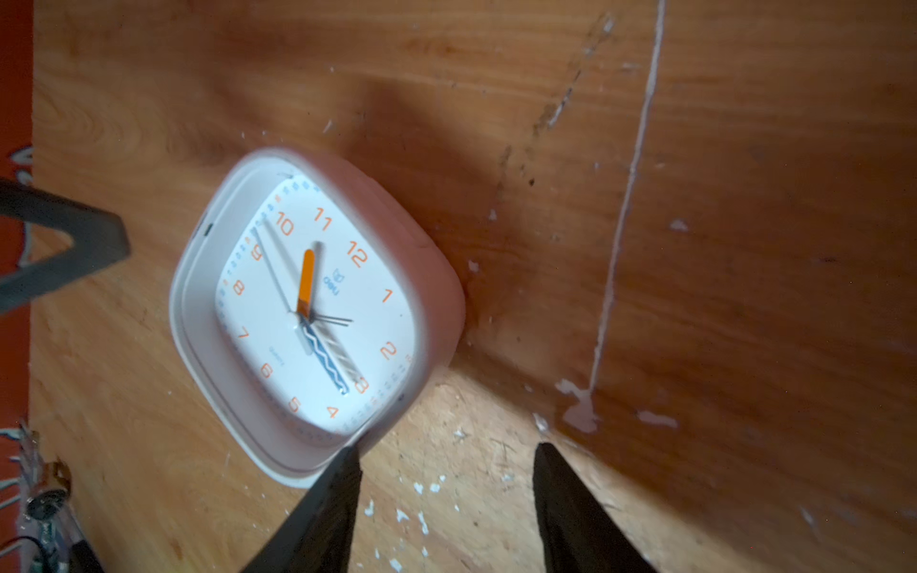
<question>Advance the TCP 10 cm along its approach direction: would it remain short of the clock? Answer yes or no.</question>
<answer>no</answer>
<question>What's the sideways correction so the jaws line up with the clock (centimeters)? No need to be exact.</question>
<answer>left by 6 cm</answer>
<question>camera image wise should i go up or down to be aiming at the clock</question>
<answer>up</answer>
